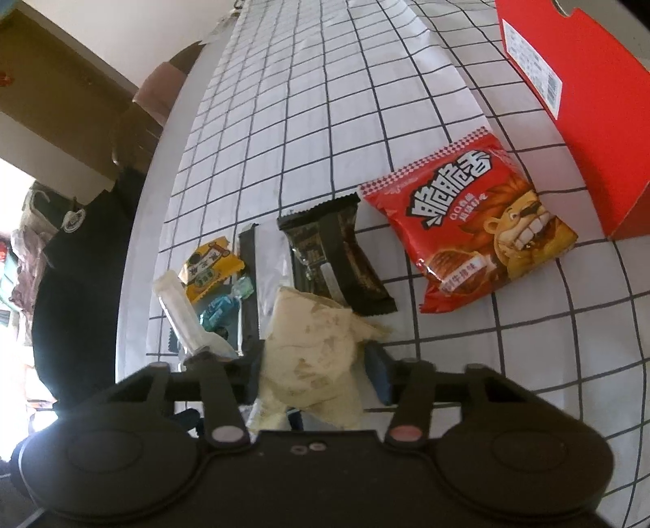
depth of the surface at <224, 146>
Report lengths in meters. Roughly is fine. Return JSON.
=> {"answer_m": 0.32}
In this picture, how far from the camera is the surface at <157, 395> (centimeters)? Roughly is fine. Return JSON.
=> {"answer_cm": 7}
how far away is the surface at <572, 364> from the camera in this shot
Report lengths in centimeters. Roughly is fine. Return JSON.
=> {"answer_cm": 11}
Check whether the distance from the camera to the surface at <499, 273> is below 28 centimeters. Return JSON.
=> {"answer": true}
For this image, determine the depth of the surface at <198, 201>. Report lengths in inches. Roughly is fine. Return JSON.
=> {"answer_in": 12}
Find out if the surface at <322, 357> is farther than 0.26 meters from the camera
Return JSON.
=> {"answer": false}
